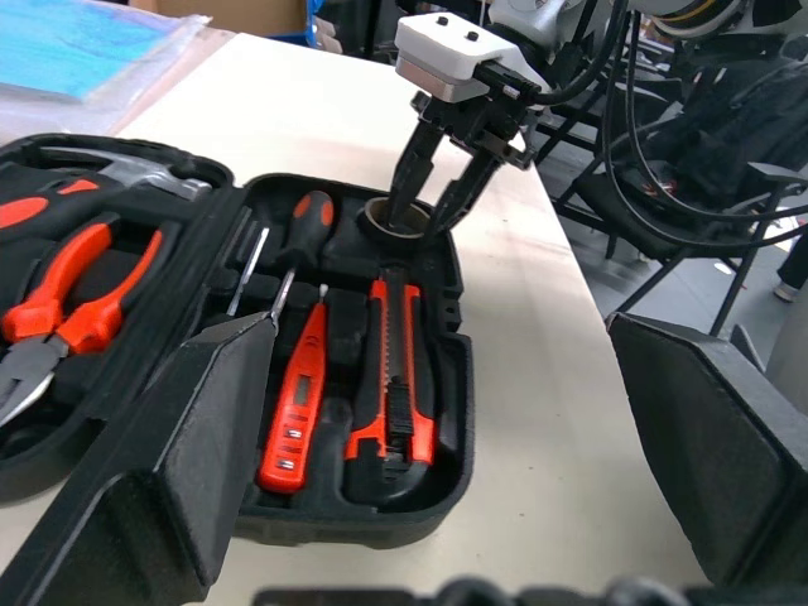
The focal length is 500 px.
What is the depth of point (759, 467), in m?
0.062
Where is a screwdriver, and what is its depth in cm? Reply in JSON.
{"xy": [312, 215], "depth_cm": 31.4}
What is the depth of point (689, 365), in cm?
7.5
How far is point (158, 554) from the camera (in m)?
0.061
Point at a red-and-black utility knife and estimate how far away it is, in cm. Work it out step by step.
Position in the image: (392, 442)
Opposite edges: (360, 383), (434, 394)
Size in pixels = sqrt((434 - 360)^2 + (394 - 383)^2) = 75 px
Actual size ≈ 3.4 cm
Depth = focal length * actual size / size in pixels = 500 * 3.4 / 75 = 22.7 cm
